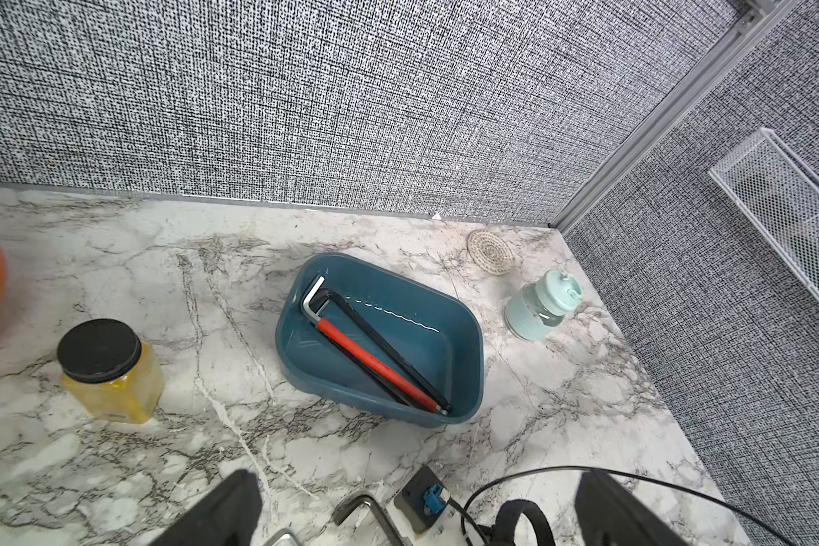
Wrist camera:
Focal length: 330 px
Prompt: To pick up the jar near (113, 377), how wide is it across?
Response: 6.5 centimetres

Prompt: length the jar near (113, 377) please
Response: 9.6 centimetres

Prompt: Please report the distance between the lens and the jar near (113, 377).
Response: 23.4 centimetres

